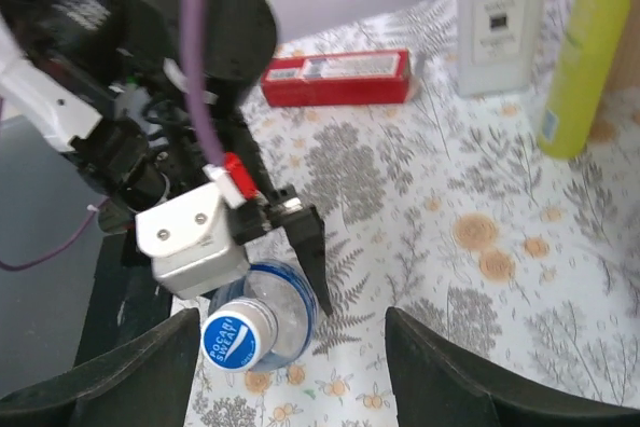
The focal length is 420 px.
### Where's the yellow bottle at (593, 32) relative to the claw, left or right?
A. right
B. left
A

### Where's the label at (497, 18) relative to the claw, left or right?
A. right
B. left
A

### How far forward along the tool axis does the yellow bottle sit relative to the gripper's fingertips?
A. 11 cm
B. 53 cm
C. 5 cm
D. 24 cm
D

